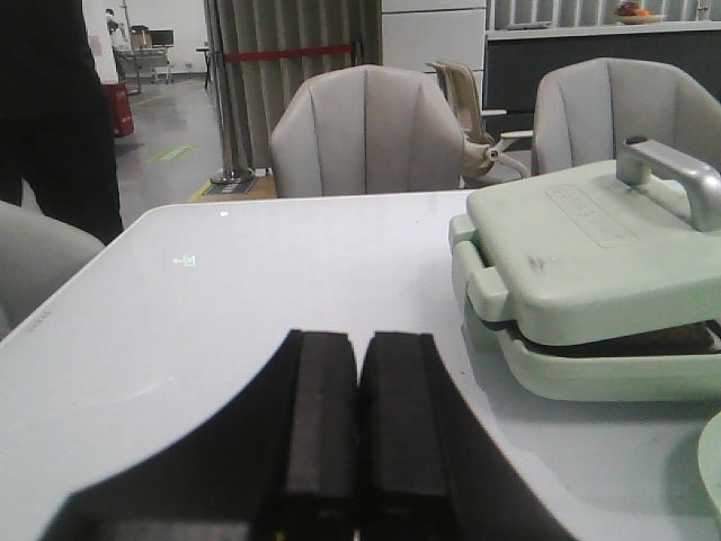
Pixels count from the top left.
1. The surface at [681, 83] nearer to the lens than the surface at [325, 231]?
no
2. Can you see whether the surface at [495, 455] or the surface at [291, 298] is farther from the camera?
surface at [291, 298]
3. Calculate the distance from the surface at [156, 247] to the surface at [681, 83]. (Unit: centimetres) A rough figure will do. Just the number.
124
